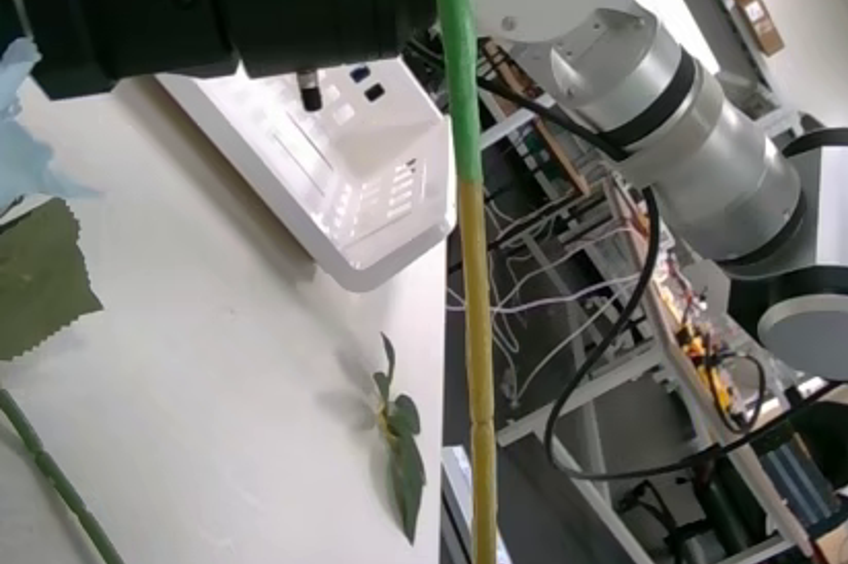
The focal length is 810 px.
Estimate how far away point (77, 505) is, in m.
0.34
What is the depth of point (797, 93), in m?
6.13
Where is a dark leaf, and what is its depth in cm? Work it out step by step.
Pixel: (406, 472)
Edge pixels: (405, 432), (410, 541)
Size in pixels = √((410 - 405)² + (541 - 432)²) = 109 px
Real size ≈ 8.7 cm
Distance = focal length × real size / size in pixels = 810 × 8.7 / 109 = 64.7 cm
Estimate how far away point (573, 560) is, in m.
2.93
